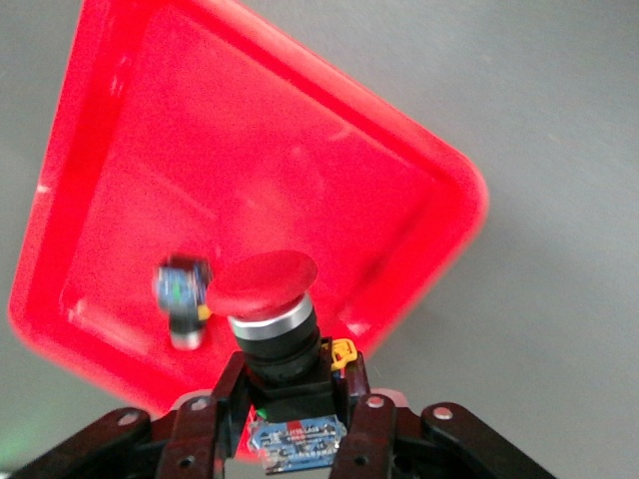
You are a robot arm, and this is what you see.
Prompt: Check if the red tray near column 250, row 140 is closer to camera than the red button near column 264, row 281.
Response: no

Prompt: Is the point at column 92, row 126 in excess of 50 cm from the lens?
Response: no

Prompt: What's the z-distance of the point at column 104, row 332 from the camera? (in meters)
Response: 0.356 m

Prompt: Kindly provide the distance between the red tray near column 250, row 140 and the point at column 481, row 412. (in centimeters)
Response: 29.5 cm

